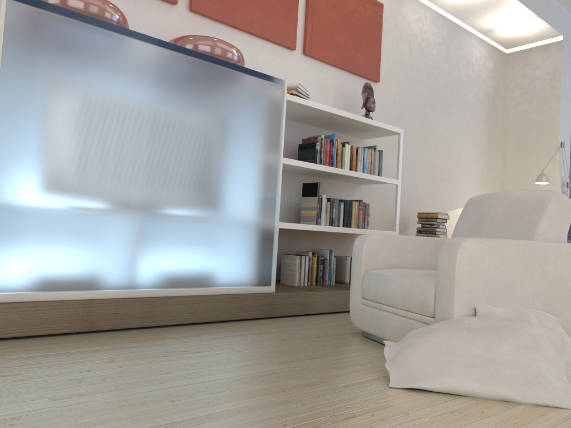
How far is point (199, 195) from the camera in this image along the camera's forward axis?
9.33ft

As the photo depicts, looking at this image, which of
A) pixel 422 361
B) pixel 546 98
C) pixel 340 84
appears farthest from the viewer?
pixel 546 98

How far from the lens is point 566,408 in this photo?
169 centimetres

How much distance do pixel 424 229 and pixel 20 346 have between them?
3.83m

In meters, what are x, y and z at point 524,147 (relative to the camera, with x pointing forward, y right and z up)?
(6.42, 3.11, 0.87)

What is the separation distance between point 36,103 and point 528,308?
2398mm

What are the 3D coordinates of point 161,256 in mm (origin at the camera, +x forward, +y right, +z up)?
(2693, -673, -232)

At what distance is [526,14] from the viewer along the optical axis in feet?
18.6

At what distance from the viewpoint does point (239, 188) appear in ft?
9.93

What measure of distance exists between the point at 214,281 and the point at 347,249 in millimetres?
2011

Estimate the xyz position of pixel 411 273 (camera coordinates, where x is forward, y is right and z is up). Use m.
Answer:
(2.44, 0.62, -0.30)

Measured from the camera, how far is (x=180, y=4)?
11.5 ft

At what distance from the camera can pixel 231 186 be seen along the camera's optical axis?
2.99m

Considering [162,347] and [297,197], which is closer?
[162,347]

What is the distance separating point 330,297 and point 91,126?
1949mm

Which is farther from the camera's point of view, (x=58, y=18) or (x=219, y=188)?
(x=219, y=188)

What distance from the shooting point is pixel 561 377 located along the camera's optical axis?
185cm

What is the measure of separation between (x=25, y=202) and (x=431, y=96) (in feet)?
14.8

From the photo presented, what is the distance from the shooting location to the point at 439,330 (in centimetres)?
196

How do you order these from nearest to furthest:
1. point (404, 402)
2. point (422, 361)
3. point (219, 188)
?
point (404, 402)
point (422, 361)
point (219, 188)

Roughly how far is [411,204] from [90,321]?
3.76 m

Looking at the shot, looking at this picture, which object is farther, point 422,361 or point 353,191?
point 353,191

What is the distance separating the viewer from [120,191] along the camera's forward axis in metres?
2.54
